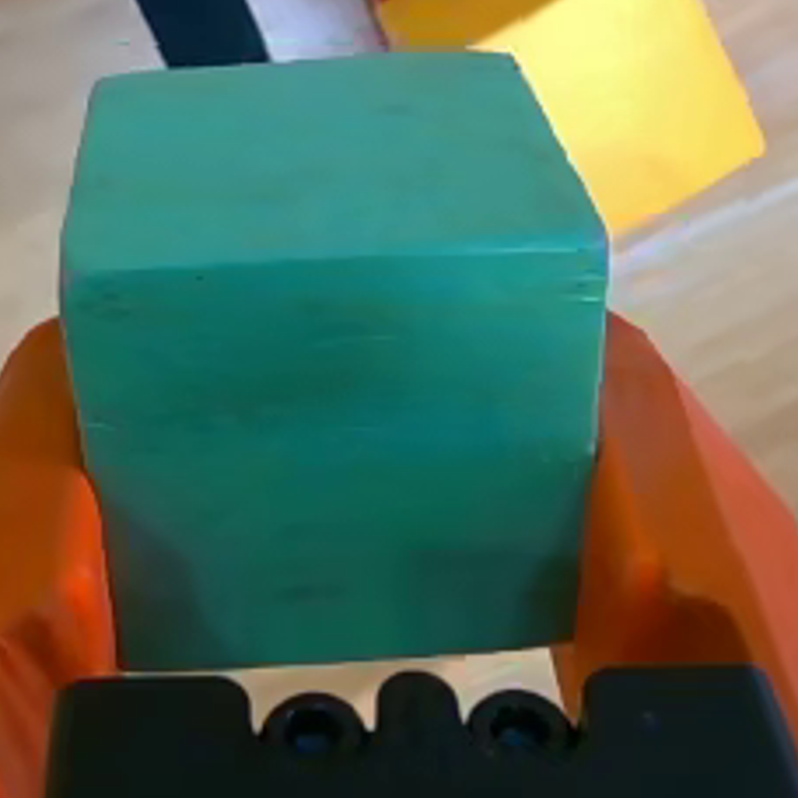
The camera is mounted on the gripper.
Query: What's the z-distance of the green cube from the camera?
Result: 10.2 cm.
Query: For a two-finger grasp, how wide is the green cube?
Result: 3.9 cm.
